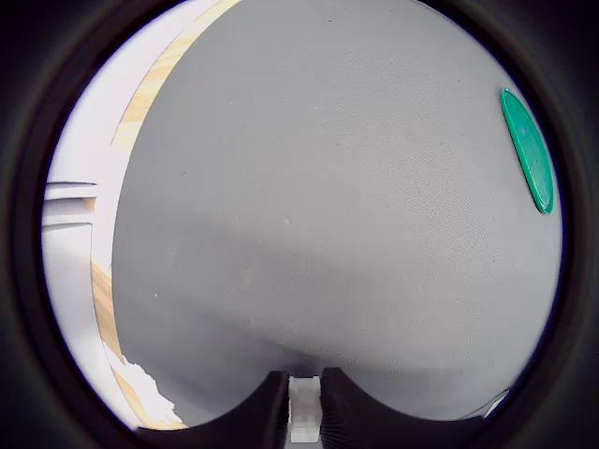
Query: depth of pixel (343, 317)
Result: About 8.2 cm.
Query: Tell me the distance from the viewpoint to pixel (378, 282).
Result: About 8.1 cm.
Query: What distance is pixel (116, 242) from the camera at?
Result: About 9.2 cm.
Query: depth from camera for pixel (442, 158)
Result: About 7.6 cm.
Query: Find the depth of pixel (146, 134).
Result: About 8.8 cm.
